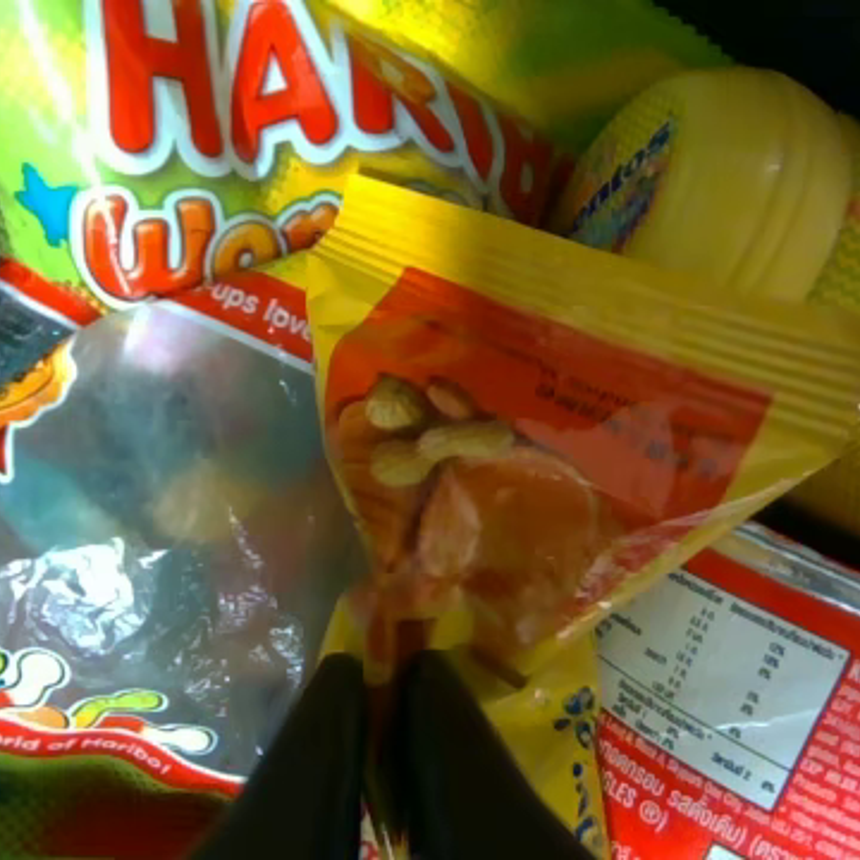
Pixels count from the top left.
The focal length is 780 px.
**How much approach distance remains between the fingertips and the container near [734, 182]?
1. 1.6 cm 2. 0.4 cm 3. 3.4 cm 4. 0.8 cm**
3

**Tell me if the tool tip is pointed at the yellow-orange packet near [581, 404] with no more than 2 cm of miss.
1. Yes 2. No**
2

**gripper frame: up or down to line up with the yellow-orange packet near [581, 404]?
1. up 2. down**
1

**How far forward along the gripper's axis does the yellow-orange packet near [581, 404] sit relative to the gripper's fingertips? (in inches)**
0.4 in

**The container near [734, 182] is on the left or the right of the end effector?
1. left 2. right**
2

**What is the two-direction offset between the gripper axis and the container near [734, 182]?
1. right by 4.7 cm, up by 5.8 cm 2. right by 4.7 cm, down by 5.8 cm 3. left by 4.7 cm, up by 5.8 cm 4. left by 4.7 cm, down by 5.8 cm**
1

